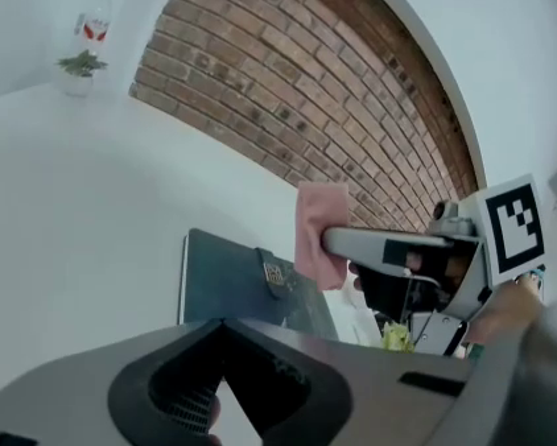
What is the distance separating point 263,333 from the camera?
9.3cm

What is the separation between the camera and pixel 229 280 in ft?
0.60

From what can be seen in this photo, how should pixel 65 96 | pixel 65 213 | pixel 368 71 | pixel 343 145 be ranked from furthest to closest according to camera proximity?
pixel 343 145, pixel 368 71, pixel 65 96, pixel 65 213

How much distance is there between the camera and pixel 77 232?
112 millimetres

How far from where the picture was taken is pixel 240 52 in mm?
497

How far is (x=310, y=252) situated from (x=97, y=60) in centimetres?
48.1

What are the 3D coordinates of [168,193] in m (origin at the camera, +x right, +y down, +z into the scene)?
(-0.137, -0.039, 0.225)

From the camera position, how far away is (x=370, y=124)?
75.1cm

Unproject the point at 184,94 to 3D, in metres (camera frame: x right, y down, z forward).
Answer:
(-0.279, -0.423, 0.527)

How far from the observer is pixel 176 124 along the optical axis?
0.39m

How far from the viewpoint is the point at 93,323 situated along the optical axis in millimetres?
87

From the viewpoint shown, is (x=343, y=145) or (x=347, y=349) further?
(x=343, y=145)

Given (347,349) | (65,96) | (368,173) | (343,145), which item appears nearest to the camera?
(347,349)

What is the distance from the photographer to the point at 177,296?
150mm

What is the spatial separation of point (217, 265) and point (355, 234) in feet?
0.42

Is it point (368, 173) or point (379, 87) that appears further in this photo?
point (368, 173)

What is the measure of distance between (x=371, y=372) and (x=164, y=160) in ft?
1.07

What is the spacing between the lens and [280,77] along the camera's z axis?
57.5cm

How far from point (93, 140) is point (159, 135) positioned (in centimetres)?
13.7

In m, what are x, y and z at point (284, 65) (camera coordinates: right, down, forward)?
(0.046, -0.498, 0.555)

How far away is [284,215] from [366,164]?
0.62m

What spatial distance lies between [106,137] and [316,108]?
0.66 metres

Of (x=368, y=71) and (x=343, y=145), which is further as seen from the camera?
(x=343, y=145)
